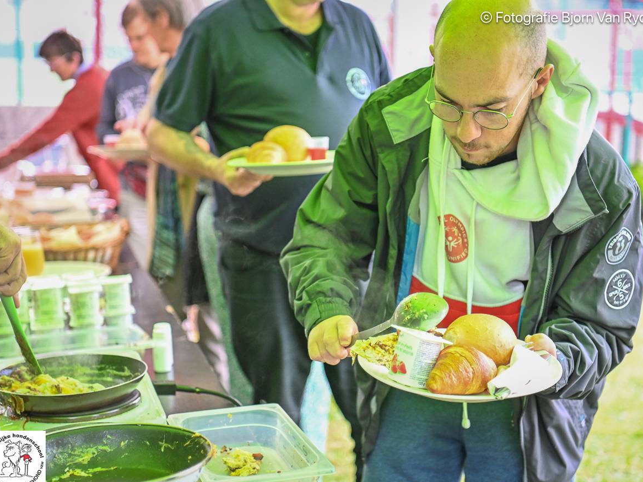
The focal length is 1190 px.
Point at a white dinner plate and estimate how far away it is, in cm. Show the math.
Pixel: (466, 399)
Edges: (361, 368), (558, 380)
Span in the image = sqrt((558 - 361)**2 + (380 - 368)**2) = 197 px
Real span ~ 29.5 cm
Distance from the camera = focal length * real span / span in the image = 1190 * 29.5 / 197 = 178.2 cm
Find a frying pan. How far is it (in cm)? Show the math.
Pixel: (127, 461)
Edges: (47, 456), (207, 462)
Span in the image = sqrt((207 - 47)**2 + (462 - 456)**2) = 160 px
Real span ~ 22.1 cm
Distance from the camera = focal length * real span / span in the image = 1190 * 22.1 / 160 = 164.4 cm
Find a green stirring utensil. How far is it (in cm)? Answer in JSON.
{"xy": [20, 331], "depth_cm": 191.9}
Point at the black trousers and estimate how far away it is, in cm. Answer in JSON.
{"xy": [277, 339], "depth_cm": 296.8}
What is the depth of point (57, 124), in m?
4.060
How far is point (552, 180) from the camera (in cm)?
191.3
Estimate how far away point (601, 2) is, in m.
2.404
